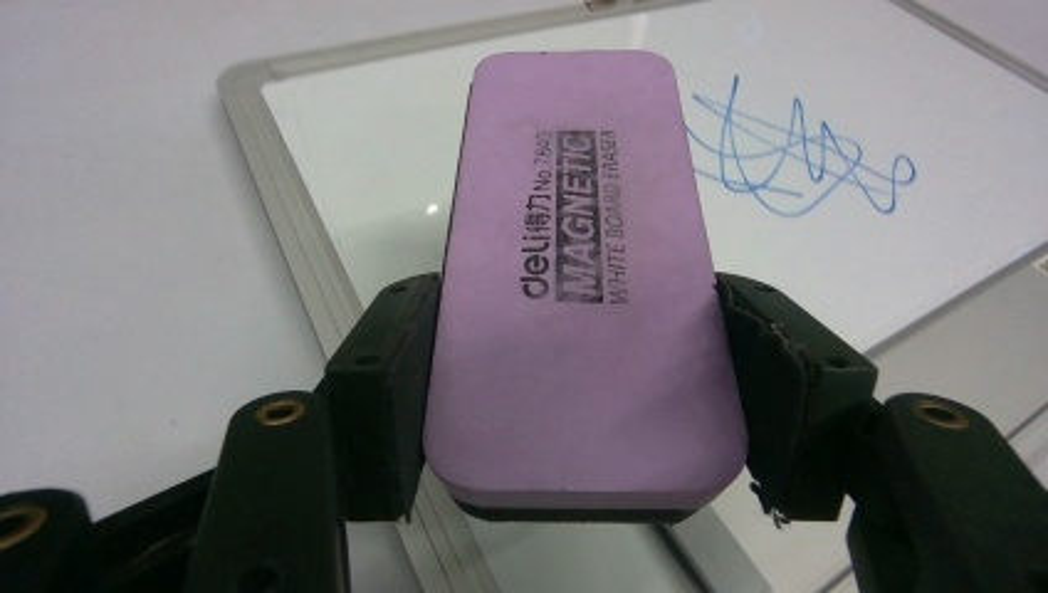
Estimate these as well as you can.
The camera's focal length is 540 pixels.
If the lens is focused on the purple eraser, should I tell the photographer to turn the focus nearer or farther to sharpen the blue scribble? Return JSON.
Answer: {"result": "farther"}
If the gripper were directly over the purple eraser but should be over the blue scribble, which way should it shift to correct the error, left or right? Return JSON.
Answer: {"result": "right"}
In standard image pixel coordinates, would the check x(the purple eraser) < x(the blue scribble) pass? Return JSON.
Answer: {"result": "yes"}
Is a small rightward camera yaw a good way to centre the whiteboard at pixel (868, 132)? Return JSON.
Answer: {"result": "yes"}
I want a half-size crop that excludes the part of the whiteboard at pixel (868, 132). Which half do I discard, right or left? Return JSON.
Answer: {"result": "right"}
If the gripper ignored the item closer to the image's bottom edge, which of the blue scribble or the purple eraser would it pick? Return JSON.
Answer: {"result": "the blue scribble"}
